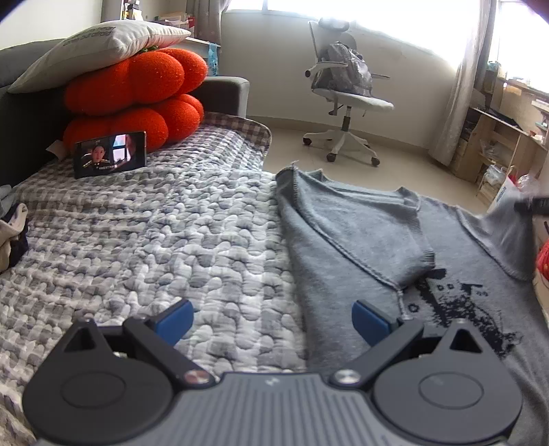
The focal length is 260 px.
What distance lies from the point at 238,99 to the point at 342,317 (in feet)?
2.274

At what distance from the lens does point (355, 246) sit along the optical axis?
0.267m

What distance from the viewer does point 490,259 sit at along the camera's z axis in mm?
274

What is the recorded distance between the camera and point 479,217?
32.8 cm

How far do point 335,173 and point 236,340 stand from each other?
1.429 m

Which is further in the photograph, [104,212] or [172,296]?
[104,212]

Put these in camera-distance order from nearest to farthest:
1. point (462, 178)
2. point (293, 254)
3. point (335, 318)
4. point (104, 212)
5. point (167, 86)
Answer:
point (335, 318)
point (293, 254)
point (104, 212)
point (167, 86)
point (462, 178)

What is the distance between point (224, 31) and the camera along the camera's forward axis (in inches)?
61.44

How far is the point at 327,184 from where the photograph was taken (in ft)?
1.248

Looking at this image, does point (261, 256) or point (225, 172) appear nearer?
point (261, 256)

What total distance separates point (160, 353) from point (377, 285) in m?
0.205

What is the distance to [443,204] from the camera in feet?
1.223

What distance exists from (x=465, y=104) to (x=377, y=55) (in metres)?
0.900

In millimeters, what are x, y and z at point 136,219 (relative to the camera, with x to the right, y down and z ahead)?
(-178, -29, 302)

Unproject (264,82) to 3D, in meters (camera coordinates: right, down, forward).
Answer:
(-0.066, -1.345, 1.863)

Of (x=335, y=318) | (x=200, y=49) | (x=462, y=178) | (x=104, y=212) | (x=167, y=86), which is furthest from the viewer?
(x=462, y=178)

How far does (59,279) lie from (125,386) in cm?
26.1

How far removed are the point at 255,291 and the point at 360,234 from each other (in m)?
0.145

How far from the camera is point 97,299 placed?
0.201 meters

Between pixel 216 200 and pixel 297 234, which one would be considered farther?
pixel 216 200

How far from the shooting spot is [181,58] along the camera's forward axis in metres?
0.441

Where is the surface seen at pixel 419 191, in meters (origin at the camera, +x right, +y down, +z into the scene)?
(0.959, -0.324, 1.453)

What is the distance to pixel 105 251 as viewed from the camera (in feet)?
0.837
